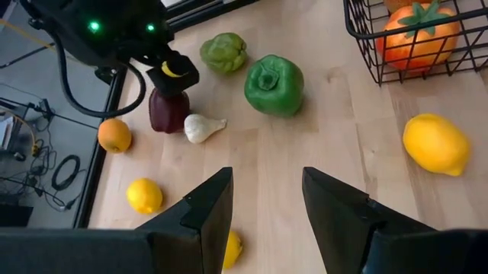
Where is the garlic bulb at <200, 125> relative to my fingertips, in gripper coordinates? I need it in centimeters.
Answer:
Move 8.3 cm to the left, 5.8 cm down and 28.0 cm forward.
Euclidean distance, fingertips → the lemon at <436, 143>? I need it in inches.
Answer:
Looks like 8.7 in.
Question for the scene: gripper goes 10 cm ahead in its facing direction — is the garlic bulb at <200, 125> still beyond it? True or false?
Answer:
true
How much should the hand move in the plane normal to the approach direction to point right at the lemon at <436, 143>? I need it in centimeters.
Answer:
To center the lemon at <436, 143> on the tool axis, the gripper moves 17.6 cm to the right and 3.0 cm down.
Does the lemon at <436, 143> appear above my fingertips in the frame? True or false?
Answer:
True.
